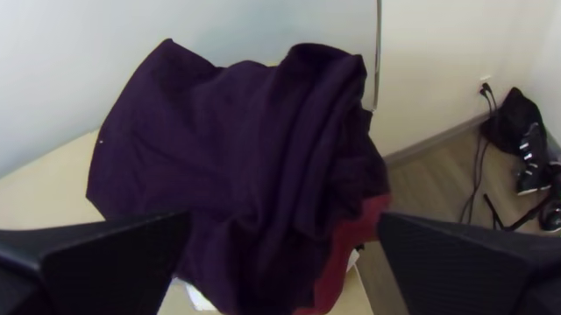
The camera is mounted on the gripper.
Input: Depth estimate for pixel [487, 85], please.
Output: It's about 1.022 m away.
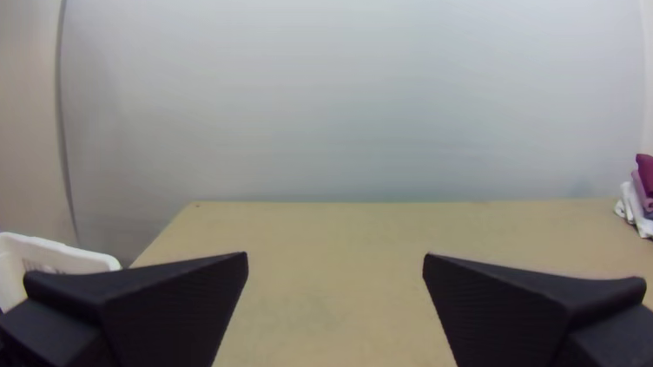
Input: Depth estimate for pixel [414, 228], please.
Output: It's about 0.423 m away.
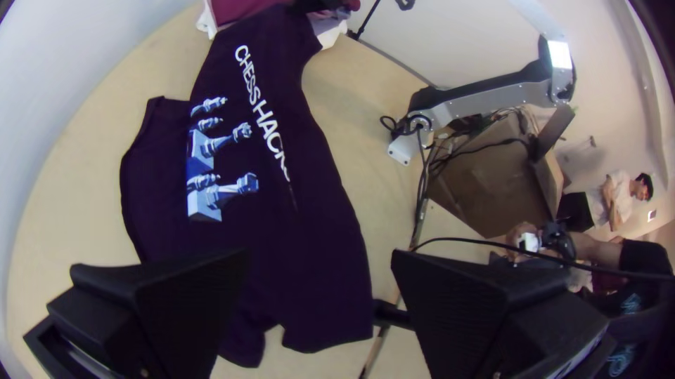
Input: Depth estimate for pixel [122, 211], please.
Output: It's about 0.295 m away.
